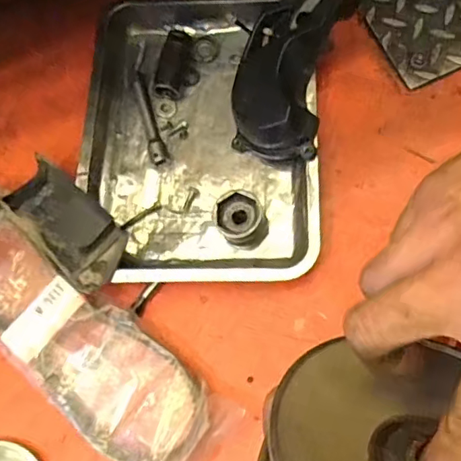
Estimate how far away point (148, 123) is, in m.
0.610
